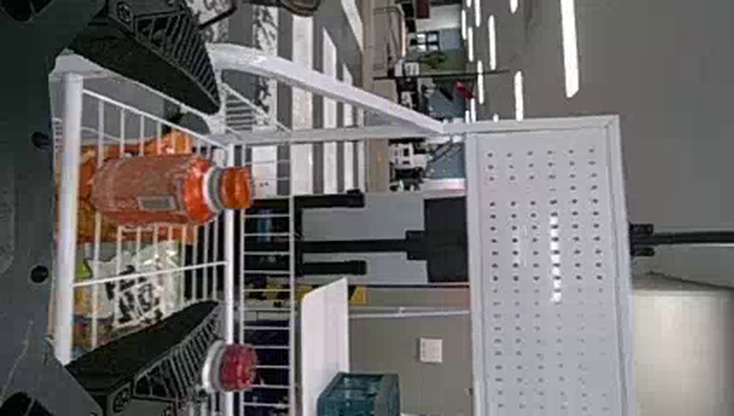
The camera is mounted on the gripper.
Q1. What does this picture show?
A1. It shows a sideways view of a white wire shelf with a bottle of orange drink and other goods, seen past a black gripper in a large indoor room.

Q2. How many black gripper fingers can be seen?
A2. Two gripper fingers.

Q3. In this picture, how far from the camera is the orange bottle at pixel (156, 188)? Use centimeters.
A3. 31 cm, roughly.

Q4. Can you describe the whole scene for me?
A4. The view is turned on its side and shows a white wire rack holding drinks and packaged goods, with a white pegboard panel attached to it. Black gripper fingers reach in from one edge. Behind the rack is a large indoor space with rows of bright ceiling lights.

Q5. Depth of the point at (265, 63) from the viewer? Use centimeters.
A5. It's roughly 32 cm from the lens.

